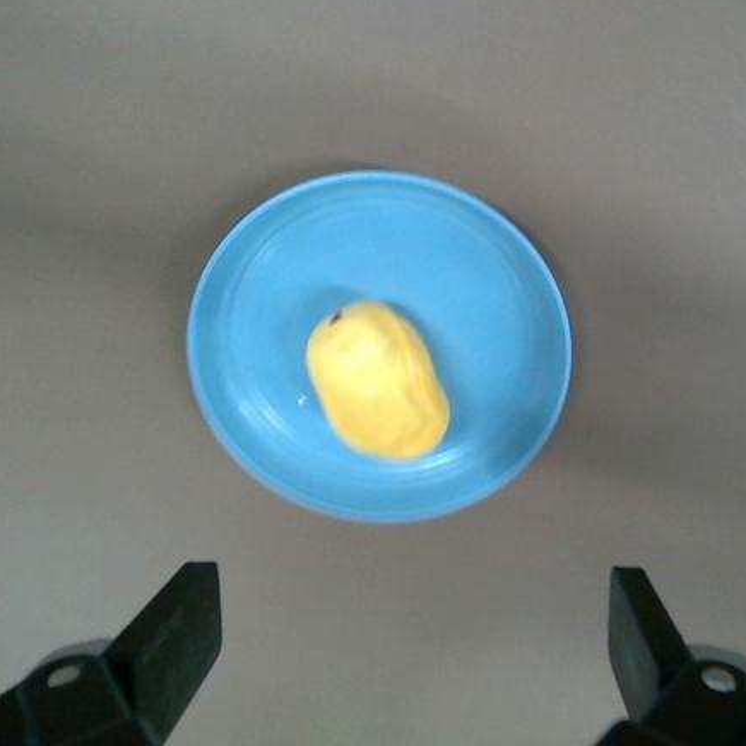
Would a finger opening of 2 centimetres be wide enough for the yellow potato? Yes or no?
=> No
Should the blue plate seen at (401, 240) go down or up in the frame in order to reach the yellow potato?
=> down
